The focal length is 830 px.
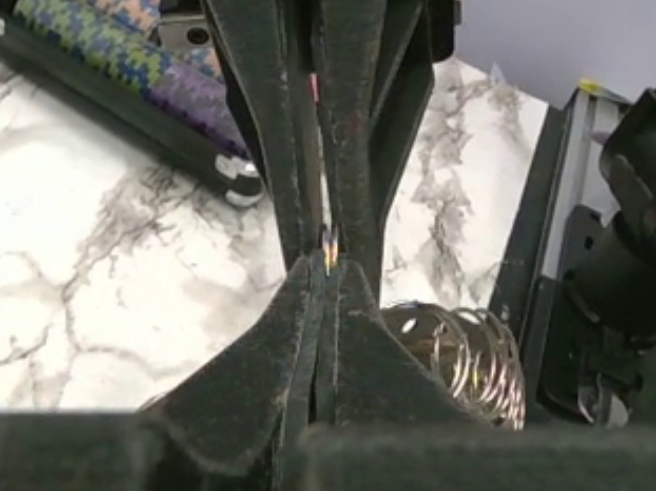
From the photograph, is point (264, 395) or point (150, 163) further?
point (150, 163)

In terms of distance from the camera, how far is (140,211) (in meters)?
0.46

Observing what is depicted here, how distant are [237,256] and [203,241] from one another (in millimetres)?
20

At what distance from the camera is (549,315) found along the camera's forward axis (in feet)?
1.66

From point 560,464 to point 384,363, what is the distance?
0.211ft

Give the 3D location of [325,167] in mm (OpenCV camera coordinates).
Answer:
(0, -16, 164)

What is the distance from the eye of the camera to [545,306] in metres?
0.51

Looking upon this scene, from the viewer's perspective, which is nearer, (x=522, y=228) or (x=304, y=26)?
(x=304, y=26)

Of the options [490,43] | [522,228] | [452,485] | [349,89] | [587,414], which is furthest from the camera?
[490,43]

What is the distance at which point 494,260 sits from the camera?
1.738 feet

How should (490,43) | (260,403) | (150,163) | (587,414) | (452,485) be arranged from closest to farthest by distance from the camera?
(452,485) → (260,403) → (587,414) → (150,163) → (490,43)

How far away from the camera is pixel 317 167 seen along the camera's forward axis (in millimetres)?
168

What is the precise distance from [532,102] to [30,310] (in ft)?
1.56

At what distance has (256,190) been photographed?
1.529 ft

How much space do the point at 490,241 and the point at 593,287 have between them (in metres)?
0.08

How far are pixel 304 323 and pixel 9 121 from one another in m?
0.41

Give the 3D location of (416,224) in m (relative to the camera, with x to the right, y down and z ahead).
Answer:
(0.057, -0.014, 0.531)

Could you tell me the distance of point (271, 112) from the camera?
159 millimetres

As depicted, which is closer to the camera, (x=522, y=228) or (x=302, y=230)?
(x=302, y=230)

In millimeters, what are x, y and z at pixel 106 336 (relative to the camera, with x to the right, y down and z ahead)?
(-102, 41, 392)

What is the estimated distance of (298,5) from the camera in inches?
6.30

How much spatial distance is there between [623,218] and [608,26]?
309mm

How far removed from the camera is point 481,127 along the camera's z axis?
2.121ft
